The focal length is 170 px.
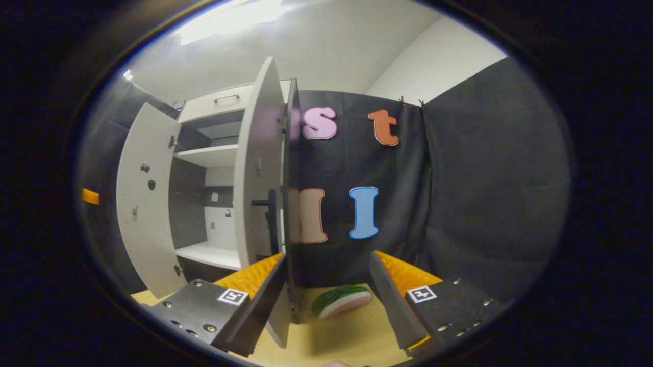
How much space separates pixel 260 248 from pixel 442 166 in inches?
40.94

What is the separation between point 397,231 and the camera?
86.3cm

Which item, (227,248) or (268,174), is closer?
(268,174)

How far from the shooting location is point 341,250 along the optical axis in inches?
32.72

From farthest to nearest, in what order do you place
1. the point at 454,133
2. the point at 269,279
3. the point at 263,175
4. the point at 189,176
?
the point at 454,133
the point at 189,176
the point at 263,175
the point at 269,279

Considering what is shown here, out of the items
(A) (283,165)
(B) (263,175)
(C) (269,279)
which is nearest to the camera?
(C) (269,279)

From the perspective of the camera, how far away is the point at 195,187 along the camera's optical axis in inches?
24.55

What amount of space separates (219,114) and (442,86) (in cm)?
138.5

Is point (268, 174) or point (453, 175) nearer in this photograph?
point (268, 174)

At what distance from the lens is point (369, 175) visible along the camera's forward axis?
34.43 inches

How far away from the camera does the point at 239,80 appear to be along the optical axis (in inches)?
56.86

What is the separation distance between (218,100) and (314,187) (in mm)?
662

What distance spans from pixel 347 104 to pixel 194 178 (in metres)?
0.989

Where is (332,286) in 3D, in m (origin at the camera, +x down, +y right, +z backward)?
(0.675, 0.030, -0.811)

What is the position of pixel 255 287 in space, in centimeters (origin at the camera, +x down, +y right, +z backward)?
(7.5, -4.7, -8.1)

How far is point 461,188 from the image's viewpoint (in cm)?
67.4

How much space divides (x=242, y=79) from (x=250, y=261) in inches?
91.48

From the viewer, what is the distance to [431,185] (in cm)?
90.7

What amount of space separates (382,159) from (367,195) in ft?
0.856

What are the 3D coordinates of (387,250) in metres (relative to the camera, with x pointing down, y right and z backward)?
(0.422, 0.357, -0.857)

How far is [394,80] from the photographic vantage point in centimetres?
135.1

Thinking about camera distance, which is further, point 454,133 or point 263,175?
point 454,133

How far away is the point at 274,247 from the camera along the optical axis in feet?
0.751
